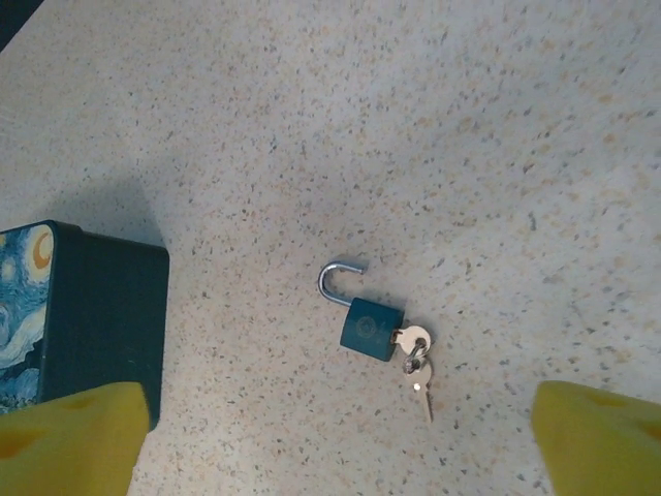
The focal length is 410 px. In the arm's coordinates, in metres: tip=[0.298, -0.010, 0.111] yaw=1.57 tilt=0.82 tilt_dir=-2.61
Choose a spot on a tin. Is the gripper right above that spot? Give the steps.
Tin: pixel (83, 320)
Spot straight below the gripper: (445, 373)
Offset right in the picture ≈ -0.182 m
Offset up in the picture ≈ 0.027 m
Picture right, in the arm's axes = (cos(yaw), sin(yaw)) = (cos(1.57), sin(1.57)) = (0.001, 1.000)
Picture up, in the arm's axes = (-sin(yaw), cos(yaw)) = (-1.000, 0.001)
Move = offset right × picture right + offset up × picture up = -0.182 × (0.001, 1.000) + 0.027 × (-1.000, 0.001) = (-0.027, -0.182) m
New position = tip + move = (0.298, -0.010) + (-0.027, -0.182) = (0.271, -0.192) m
Length of the move = √((-0.027)² + (-0.182)²) = 0.184 m
Lined up (within 0.02 m)? 0.184 ≥ 0.02, so no
